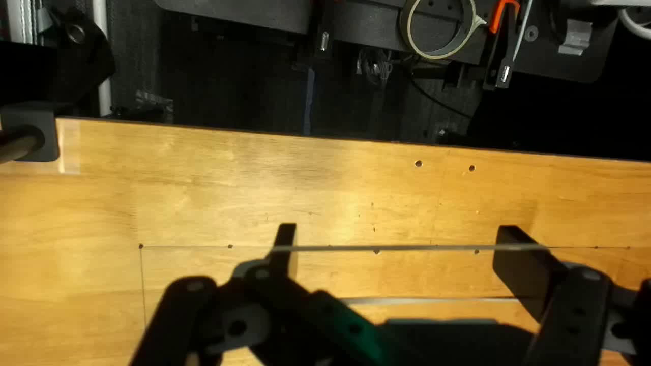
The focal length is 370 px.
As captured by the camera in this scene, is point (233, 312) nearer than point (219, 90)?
Yes

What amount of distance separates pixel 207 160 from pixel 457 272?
390 millimetres

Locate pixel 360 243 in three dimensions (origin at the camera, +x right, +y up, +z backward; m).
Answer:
(0.045, -0.080, -0.505)

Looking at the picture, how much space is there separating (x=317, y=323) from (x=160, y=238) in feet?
1.342

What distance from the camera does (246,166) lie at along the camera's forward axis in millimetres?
441

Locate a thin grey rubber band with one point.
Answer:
(396, 248)

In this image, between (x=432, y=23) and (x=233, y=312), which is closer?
(x=233, y=312)

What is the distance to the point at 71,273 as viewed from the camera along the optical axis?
435mm

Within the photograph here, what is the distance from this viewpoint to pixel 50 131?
1.256 ft

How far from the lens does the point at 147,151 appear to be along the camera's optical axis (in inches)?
16.23

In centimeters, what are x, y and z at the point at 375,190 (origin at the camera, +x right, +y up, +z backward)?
(6.4, -0.8, -48.7)

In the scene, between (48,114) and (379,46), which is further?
(379,46)

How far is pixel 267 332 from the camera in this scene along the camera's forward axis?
11.0 cm

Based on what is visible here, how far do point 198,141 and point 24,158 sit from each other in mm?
171

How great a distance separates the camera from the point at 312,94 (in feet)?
3.911

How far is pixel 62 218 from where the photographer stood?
1.363 feet

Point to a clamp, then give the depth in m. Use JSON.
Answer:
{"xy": [30, 132], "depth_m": 0.373}

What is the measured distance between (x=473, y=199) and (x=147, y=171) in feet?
1.385

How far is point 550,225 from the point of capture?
0.568 metres
